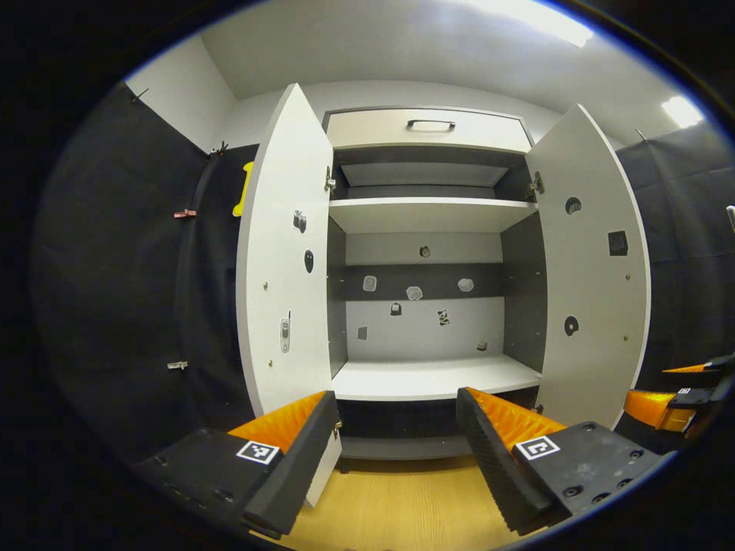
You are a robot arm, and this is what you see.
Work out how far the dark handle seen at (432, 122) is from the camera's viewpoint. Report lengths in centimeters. 48.2
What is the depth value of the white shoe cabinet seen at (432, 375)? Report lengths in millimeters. 577
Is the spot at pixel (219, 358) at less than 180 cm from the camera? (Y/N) Y
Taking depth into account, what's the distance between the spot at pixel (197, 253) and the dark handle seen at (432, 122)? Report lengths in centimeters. 100.7
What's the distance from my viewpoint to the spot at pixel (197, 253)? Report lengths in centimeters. 85.9
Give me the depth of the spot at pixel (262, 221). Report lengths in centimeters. 25.8
